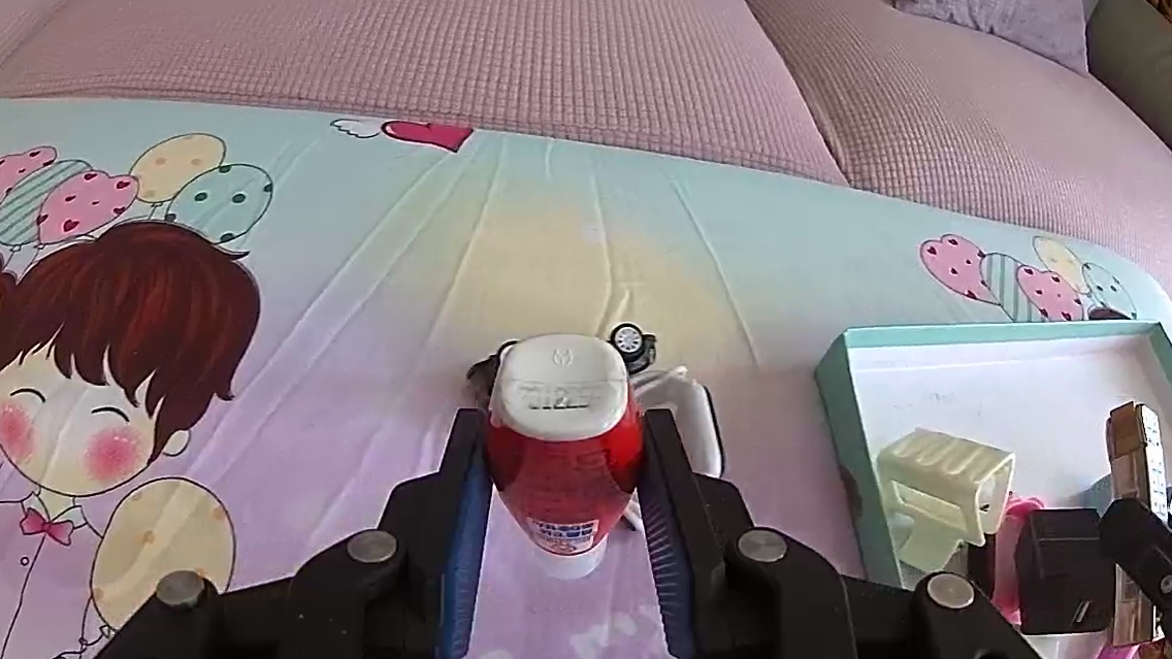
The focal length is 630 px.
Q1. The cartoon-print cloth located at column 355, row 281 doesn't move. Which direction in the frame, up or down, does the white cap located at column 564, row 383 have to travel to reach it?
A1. up

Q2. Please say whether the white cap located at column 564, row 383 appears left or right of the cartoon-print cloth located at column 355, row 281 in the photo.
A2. right

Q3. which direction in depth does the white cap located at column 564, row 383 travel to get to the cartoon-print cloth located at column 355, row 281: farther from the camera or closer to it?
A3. farther

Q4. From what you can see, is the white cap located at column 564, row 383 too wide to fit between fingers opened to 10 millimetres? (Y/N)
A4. Y

